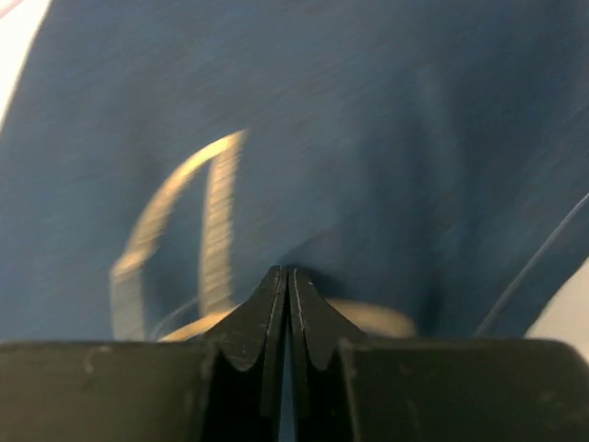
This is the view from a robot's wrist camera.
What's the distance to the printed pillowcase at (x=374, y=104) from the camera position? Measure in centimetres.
16.5 cm
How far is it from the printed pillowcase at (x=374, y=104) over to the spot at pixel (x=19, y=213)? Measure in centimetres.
19.2 cm
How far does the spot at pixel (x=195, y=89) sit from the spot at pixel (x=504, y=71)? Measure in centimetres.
12.9 cm
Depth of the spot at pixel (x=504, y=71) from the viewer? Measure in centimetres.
15.6 cm
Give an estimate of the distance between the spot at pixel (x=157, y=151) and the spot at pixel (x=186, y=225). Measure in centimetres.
3.8 cm
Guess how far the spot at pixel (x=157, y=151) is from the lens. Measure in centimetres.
19.2 cm
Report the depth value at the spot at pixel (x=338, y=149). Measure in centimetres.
16.7 cm
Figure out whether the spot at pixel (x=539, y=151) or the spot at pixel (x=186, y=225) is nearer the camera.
The spot at pixel (x=539, y=151)
